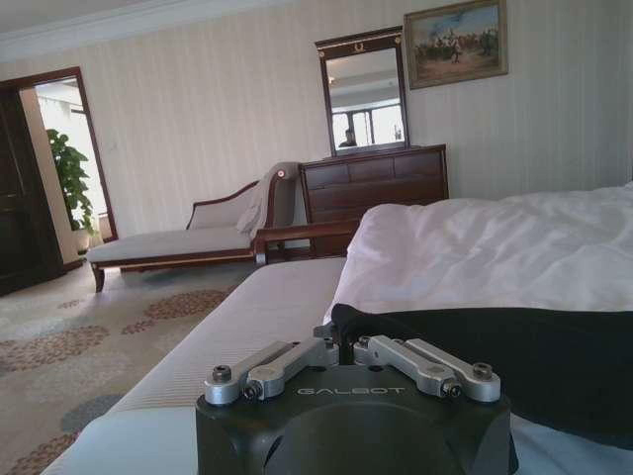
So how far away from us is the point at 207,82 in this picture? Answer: 3.62 m
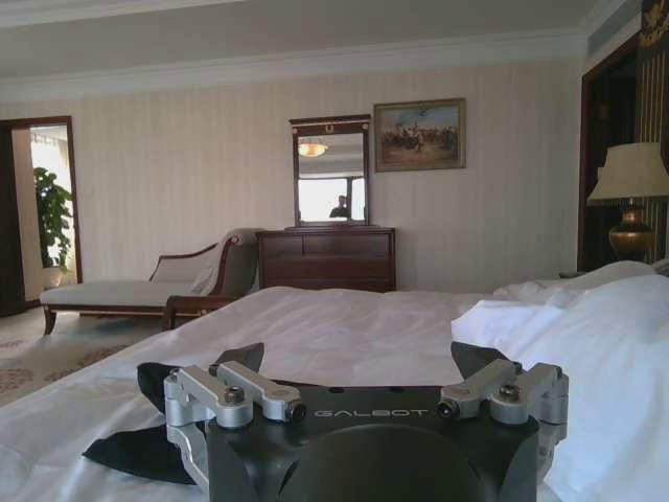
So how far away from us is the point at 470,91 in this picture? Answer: 3.58 m
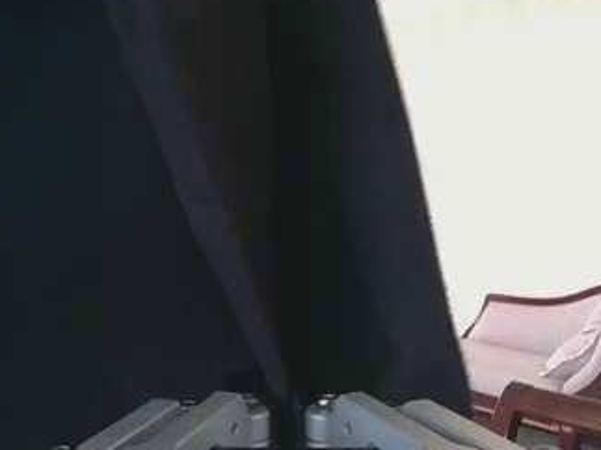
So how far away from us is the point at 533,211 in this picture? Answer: 3.80 m
